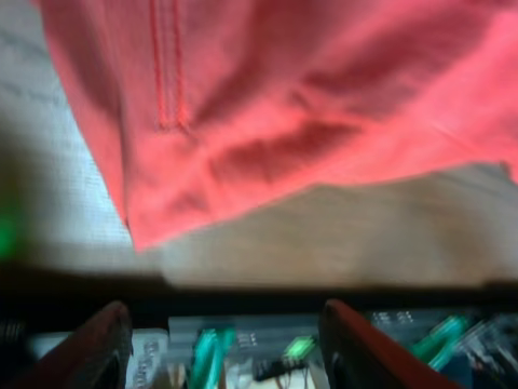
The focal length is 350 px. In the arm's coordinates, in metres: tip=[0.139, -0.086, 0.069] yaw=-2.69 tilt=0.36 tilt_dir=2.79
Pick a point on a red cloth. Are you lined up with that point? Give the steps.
Red cloth: pixel (246, 98)
Where the gripper would land: (189, 194)
Offset right in the image ~ 0.022 m
Offset up in the image ~ 0.036 m
Image right, in the arm's axes = (cos(yaw), sin(yaw)) = (cos(-2.69), sin(-2.69)) = (-0.900, -0.436)
Image up, in the arm's axes = (-sin(yaw), cos(yaw)) = (0.436, -0.900)
Move = offset right * image right + offset up * image up = 0.022 * (-0.900, -0.436) + 0.036 * (0.436, -0.900) = (-0.004, -0.042) m
Target = tip + move = (0.139, -0.086) + (-0.004, -0.042) = (0.135, -0.128) m
Distance to move = sqrt((-0.004)**2 + (-0.042)**2) = 0.042 m
Lined up (within 0.02 m)? 0.042 >= 0.02, so no
